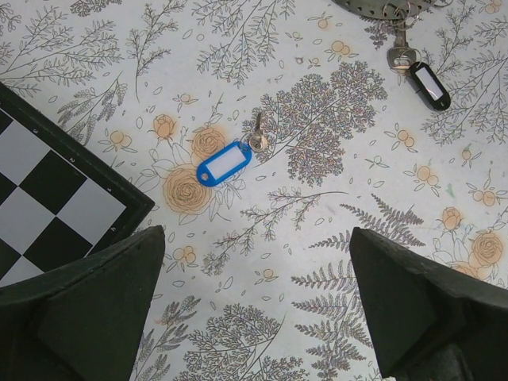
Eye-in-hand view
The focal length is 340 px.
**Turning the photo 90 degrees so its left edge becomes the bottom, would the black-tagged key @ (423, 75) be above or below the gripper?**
above

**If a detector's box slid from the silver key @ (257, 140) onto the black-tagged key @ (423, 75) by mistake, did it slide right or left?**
right

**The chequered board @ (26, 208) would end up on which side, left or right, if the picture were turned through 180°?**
right

